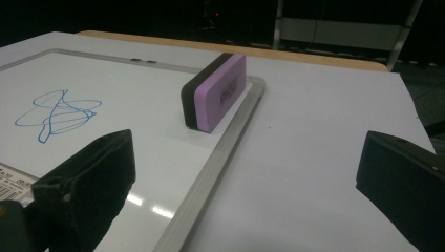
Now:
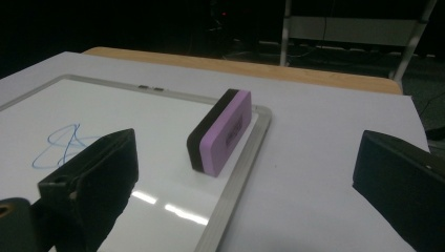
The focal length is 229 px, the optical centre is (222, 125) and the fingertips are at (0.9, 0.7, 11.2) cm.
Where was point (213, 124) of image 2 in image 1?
[208, 77]
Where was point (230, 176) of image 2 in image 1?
[224, 133]
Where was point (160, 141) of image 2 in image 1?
[151, 103]
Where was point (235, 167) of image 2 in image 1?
[229, 126]
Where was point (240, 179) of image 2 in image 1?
[234, 135]
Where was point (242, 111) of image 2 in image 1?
[237, 74]
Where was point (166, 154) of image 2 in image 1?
[158, 115]
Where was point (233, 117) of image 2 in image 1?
[228, 75]
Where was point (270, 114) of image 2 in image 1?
[264, 84]
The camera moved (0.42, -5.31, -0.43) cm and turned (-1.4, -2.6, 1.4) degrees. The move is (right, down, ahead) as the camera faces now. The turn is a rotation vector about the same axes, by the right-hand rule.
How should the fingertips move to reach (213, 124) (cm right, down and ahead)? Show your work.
Same point in image 1: (208, 77)
Lens distortion: small
Without the rotation = (208, 77) rotated by (1.4, 2.6, -1.4) degrees = (217, 71)
Disparity in y = 71 − 124 = -53 px
Pixels from centre = 71 − 125 = -54 px
Depth = (focal length × move down − pixels from centre × move ahead) ÷ disparity = (229 × (-5.31) − (-54) × (-0.43)) ÷ (-53) = (-1215.99 − 23.22) ÷ (-53) = -1239.21 ÷ (-53) = 23.4 cm
Right of the camera = (x − centre x) × depth ÷ focal length = (213 − 222) × 23.4 ÷ 229 = -0.9 cm
Down from the camera = (y − centre y) × depth ÷ focal length = (124 − 125) × 23.4 ÷ 229 = -0.1 cm
Offset = (right, down, depth) − fingertips = (-0.9, -0.1, 23.4) − (0.9, 0.7, 11.2) = (-1.8, -0.8, 12.2) cm
Between the fingers? no
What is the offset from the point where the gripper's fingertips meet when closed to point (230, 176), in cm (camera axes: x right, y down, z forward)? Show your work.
Same point in image 1: (224, 133)
Lens distortion: small
Without the rotation = (224, 133) rotated by (1.4, 2.6, -1.4) degrees = (235, 127)
Disparity in y = 127 − 176 = -49 px
Pixels from centre = 127 − 125 = 2 px
Depth = (focal length × move down − pixels from centre × move ahead) ÷ disparity = (229 × (-5.31) − 2 × (-0.43)) ÷ (-49) = (-1215.99 − (-0.86)) ÷ (-49) = -1215.13 ÷ (-49) = 24.8 cm
Right of the camera = (x − centre x) × depth ÷ focal length = (230 − 222) × 24.8 ÷ 229 = 0.9 cm
Down from the camera = (y − centre y) × depth ÷ focal length = (176 − 125) × 24.8 ÷ 229 = 5.5 cm
Offset = (right, down, depth) − fingertips = (0.9, 5.5, 24.8) − (0.9, 0.7, 11.2) = (0.0, 4.8, 13.6) cm
Between the fingers? no
